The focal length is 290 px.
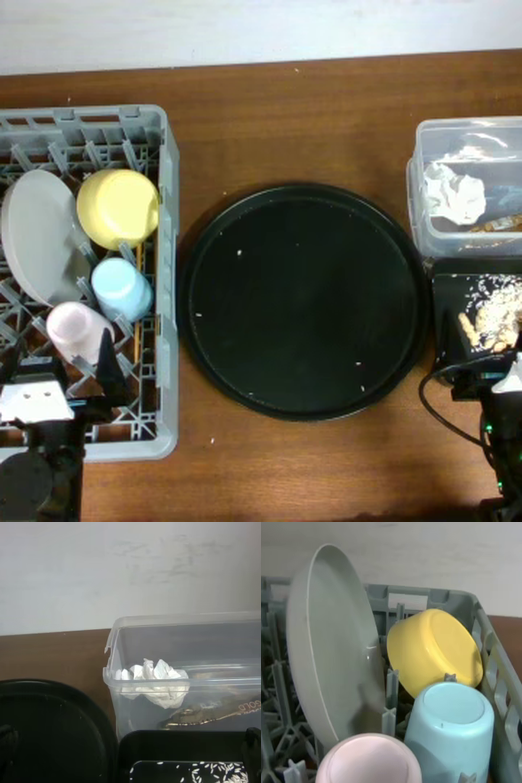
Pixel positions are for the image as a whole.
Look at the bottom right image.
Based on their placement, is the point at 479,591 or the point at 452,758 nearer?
the point at 452,758

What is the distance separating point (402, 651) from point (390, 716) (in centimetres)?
8.9

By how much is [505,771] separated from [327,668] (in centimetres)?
17.6

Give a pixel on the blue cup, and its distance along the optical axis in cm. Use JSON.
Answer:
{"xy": [449, 729], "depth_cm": 18.8}

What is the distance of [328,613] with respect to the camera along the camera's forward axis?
279 millimetres

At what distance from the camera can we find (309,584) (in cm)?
18.8

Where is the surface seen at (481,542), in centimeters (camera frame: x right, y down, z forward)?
(17.6, -21.6, 54.7)

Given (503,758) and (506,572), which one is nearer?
(503,758)

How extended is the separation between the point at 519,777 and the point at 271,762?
0.207 metres

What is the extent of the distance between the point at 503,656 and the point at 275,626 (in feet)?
0.985

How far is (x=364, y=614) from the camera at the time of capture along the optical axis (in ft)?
1.100

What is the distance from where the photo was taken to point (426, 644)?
28.2 centimetres

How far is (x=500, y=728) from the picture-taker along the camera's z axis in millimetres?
260

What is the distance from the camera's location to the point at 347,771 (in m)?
0.160

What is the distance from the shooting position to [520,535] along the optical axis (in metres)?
0.537

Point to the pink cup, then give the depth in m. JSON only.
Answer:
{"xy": [369, 769], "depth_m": 0.161}

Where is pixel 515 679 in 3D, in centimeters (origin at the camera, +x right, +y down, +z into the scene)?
(11.1, 2.4, 25.3)

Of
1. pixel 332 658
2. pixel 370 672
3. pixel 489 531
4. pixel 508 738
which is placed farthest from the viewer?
pixel 489 531

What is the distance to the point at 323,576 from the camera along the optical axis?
0.266 metres
